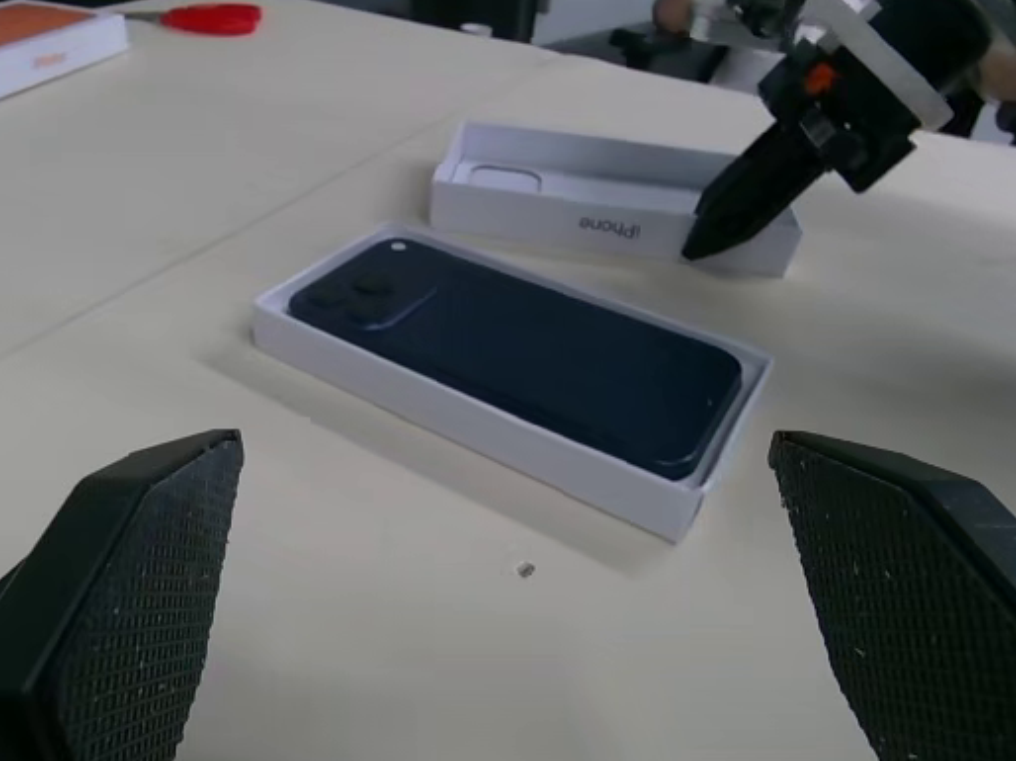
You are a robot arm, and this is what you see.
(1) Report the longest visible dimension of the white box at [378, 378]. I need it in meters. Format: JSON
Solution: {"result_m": 0.170}
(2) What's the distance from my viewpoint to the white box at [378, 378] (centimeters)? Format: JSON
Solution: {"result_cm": 26.9}
